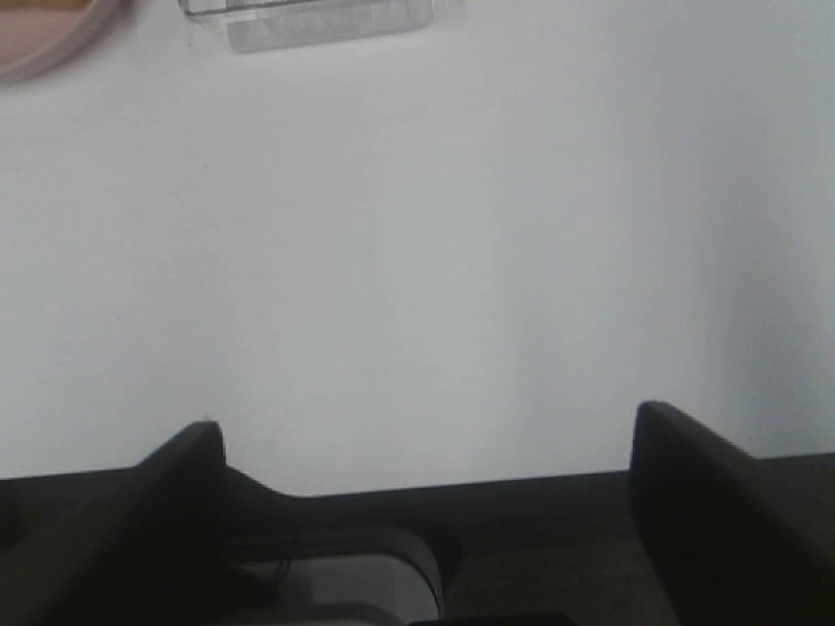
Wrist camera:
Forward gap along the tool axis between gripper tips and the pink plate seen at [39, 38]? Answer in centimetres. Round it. Roughly 33 cm ahead of the tips.
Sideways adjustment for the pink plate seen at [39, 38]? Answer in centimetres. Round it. 22 cm left.
